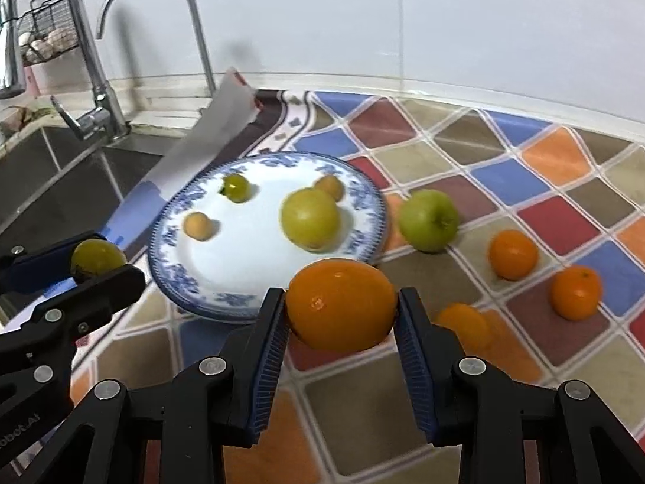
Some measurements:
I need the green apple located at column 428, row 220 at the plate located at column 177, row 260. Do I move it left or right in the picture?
left

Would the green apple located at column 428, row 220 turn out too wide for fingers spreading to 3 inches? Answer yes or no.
No

